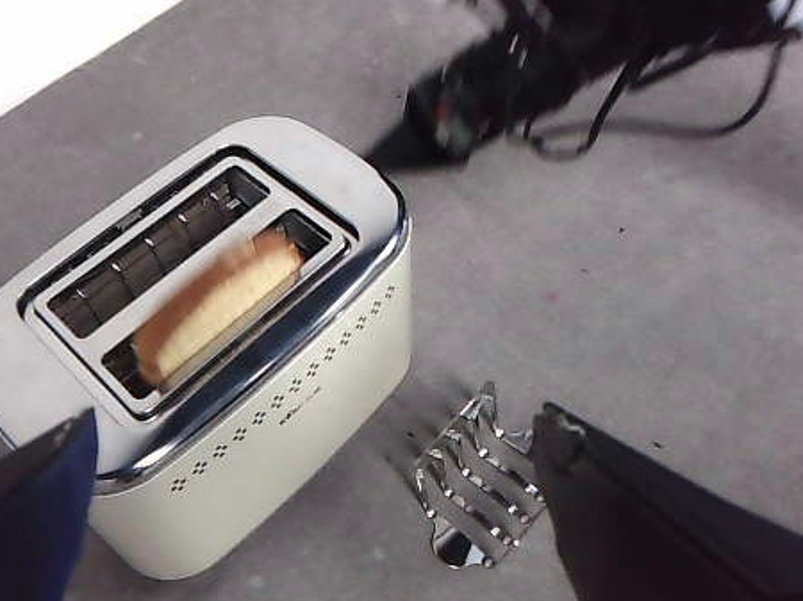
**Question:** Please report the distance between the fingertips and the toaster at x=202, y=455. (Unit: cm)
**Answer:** 29.9

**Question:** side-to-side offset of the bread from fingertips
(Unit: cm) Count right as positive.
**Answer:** -3.0

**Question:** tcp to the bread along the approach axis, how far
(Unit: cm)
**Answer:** 29.4

